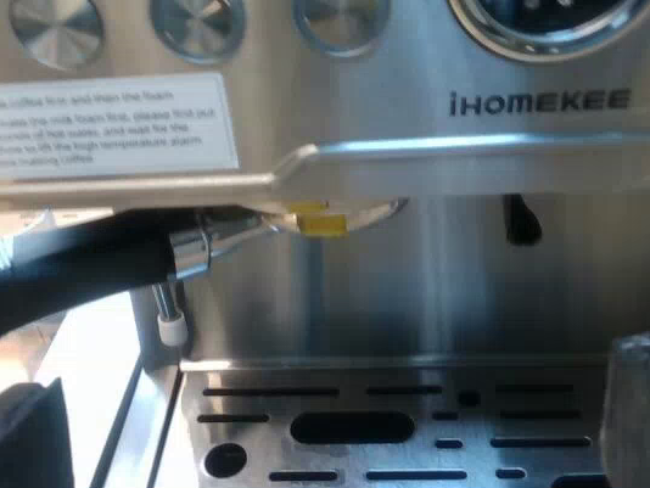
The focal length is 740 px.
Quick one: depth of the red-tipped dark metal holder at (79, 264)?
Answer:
21.9 centimeters.
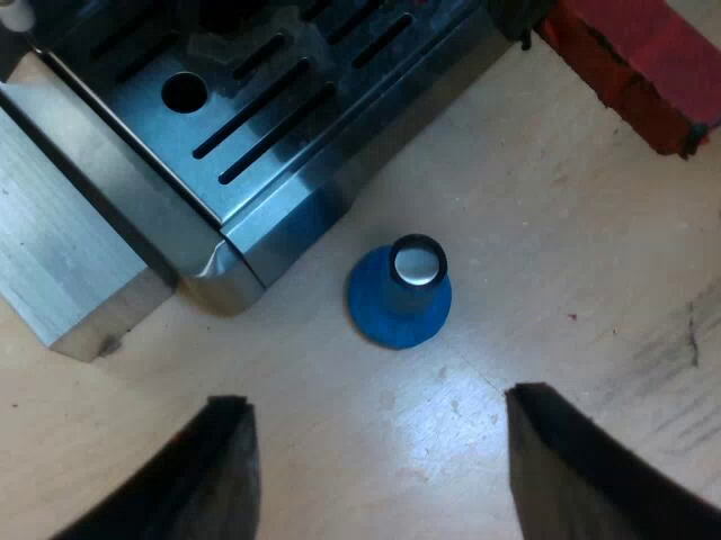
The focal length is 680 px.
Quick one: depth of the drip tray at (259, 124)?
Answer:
29.3 centimeters.
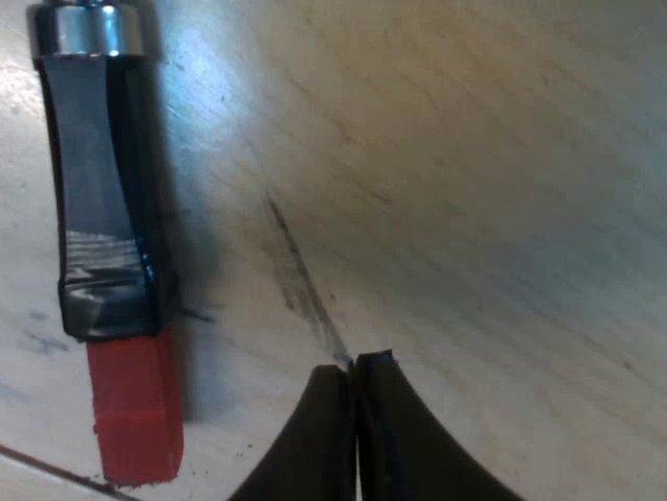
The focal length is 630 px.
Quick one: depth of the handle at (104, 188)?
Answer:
15.5 centimeters.
